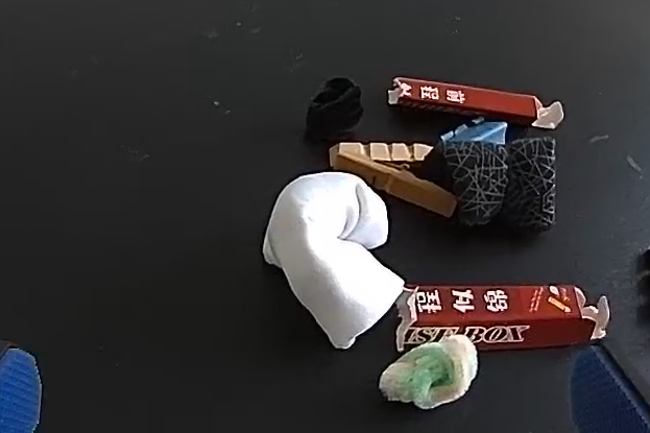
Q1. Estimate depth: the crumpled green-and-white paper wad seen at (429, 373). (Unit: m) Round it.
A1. 0.22

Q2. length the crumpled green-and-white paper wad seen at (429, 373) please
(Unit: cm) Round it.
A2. 4

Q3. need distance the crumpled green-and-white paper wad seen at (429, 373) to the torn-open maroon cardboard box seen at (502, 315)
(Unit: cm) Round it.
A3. 4

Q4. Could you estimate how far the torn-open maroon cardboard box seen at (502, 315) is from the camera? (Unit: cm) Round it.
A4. 24

